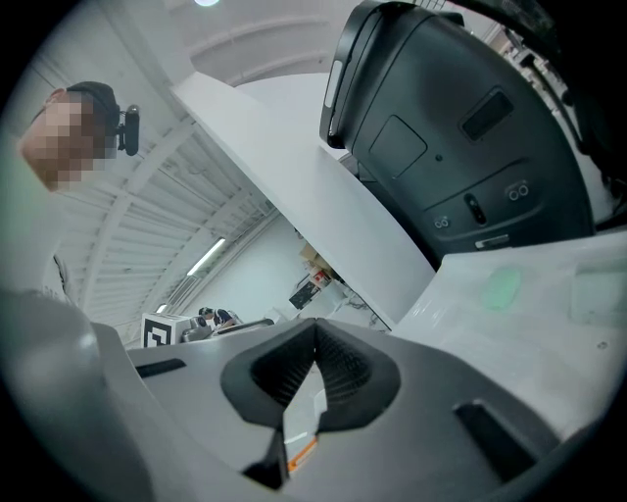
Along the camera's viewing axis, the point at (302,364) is 0.088 metres out.
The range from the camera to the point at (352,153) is 0.478 metres.
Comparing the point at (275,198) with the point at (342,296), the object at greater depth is the point at (342,296).
